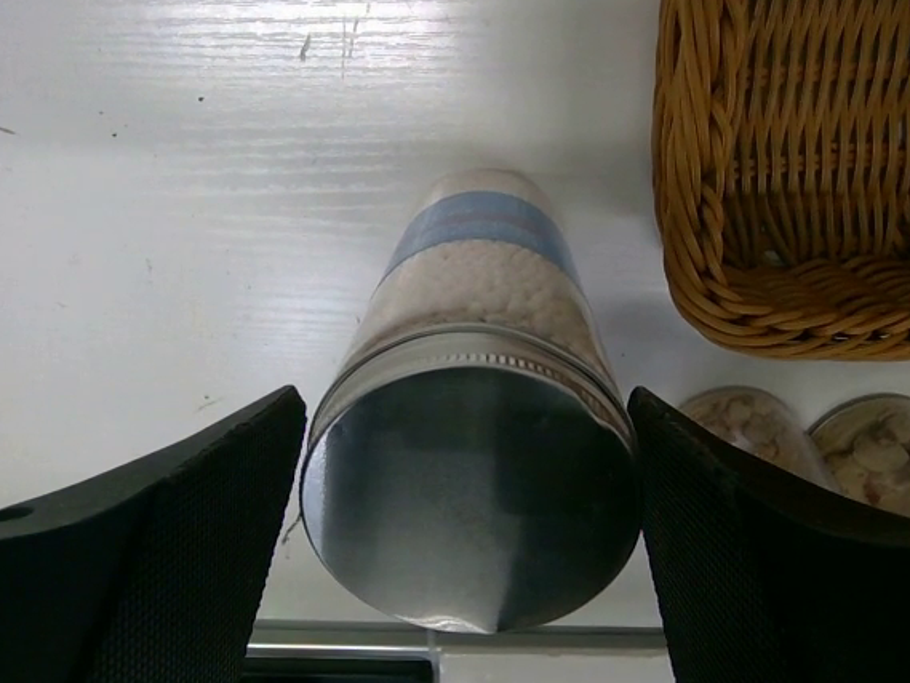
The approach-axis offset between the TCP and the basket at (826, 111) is 10.9 centimetres.
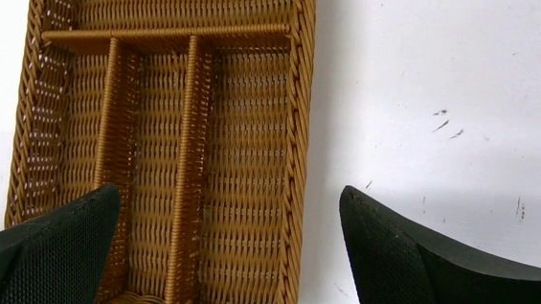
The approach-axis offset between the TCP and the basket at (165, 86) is 21.5 centimetres.
